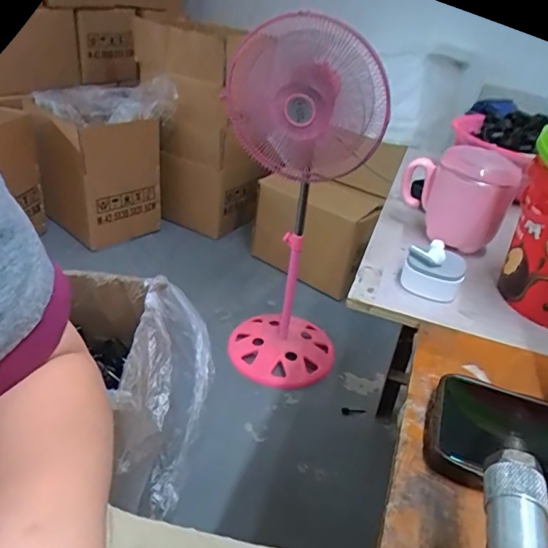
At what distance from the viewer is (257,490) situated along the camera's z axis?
1.13m

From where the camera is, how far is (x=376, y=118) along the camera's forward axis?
0.98 meters

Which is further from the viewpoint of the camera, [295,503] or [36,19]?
[36,19]

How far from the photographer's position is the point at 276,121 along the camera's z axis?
3.363 feet

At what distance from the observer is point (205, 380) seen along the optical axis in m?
0.86

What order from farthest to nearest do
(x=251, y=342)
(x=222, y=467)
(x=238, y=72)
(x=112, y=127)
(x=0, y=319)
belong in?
(x=112, y=127) → (x=251, y=342) → (x=222, y=467) → (x=238, y=72) → (x=0, y=319)

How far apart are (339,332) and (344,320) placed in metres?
0.05

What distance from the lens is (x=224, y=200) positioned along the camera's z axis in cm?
196.4

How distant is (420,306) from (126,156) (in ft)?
5.26

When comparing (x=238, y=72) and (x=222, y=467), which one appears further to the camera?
(x=222, y=467)

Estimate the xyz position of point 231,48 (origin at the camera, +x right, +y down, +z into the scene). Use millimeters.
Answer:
(-139, -740, 1603)

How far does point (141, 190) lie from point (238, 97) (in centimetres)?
93.2

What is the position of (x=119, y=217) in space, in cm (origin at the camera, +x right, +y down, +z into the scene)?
(-58.2, -21.2, 184.7)

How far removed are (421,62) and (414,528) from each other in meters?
1.28

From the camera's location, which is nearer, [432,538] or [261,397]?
[432,538]

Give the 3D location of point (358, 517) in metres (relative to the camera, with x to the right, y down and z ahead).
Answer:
(0.174, 0.502, 1.010)

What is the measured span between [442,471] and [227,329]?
127.1 cm

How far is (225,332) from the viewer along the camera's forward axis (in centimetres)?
151.4

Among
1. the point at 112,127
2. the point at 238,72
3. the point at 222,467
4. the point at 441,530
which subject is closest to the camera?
the point at 441,530

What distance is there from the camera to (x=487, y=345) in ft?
1.27

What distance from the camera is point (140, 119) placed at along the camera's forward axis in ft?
5.89

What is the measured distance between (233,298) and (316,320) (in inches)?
12.47

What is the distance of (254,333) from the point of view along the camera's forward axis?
1449 mm
